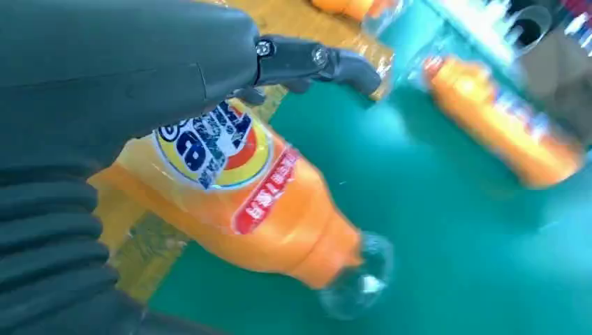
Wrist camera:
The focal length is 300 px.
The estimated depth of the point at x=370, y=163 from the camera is 33.8 cm.
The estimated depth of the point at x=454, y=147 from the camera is 45.2 cm.
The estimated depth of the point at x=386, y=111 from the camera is 39.9 cm.
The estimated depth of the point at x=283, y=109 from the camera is 30.3 cm.
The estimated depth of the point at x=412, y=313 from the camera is 27.8 cm.
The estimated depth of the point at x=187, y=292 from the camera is 19.1 cm.
